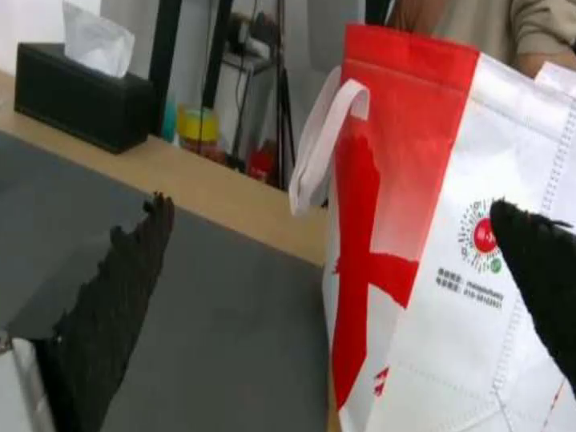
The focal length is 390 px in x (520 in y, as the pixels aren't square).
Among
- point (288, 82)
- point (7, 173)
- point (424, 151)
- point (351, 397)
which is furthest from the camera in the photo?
point (288, 82)

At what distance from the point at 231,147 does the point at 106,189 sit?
175.1 centimetres

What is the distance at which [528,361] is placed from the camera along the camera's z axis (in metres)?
0.32

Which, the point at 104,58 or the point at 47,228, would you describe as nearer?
the point at 47,228

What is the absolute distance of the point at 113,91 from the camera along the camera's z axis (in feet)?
2.31

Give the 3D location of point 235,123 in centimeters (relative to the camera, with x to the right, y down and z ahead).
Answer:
(-32.0, -41.5, 233.5)

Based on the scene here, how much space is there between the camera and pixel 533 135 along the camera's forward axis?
0.29m

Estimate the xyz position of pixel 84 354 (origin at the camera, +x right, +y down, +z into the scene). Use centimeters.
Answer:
(-4.2, 2.1, 8.1)

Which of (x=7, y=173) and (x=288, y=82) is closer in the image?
(x=7, y=173)

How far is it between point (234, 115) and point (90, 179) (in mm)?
1738

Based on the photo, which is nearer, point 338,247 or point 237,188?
point 338,247

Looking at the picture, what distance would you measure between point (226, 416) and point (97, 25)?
2.012 ft

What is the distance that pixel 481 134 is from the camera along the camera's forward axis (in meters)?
0.29

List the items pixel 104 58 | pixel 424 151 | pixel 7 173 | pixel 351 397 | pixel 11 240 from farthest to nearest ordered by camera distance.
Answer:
pixel 104 58
pixel 7 173
pixel 11 240
pixel 351 397
pixel 424 151

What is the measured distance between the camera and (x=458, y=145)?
0.29 metres

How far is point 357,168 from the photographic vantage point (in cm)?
35.5

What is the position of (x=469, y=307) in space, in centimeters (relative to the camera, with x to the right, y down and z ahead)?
(14.7, 5.6, 31.2)

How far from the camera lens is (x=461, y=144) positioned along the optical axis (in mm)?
288

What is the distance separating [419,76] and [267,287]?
339mm

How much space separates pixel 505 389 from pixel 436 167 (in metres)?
0.16

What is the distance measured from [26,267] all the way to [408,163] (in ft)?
1.36

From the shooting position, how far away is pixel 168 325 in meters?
0.45

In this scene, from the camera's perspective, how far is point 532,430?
0.34 m
